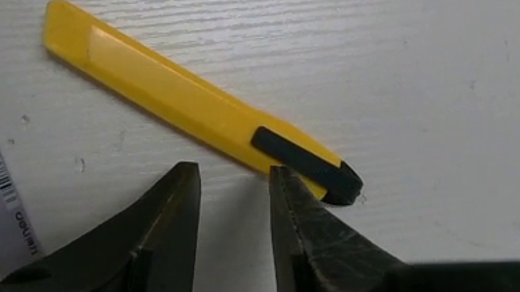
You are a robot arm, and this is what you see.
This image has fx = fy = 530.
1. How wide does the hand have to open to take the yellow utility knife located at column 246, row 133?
1.5 centimetres.
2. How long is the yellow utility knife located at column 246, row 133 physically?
9.9 centimetres.
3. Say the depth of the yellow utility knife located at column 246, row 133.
14.9 centimetres.
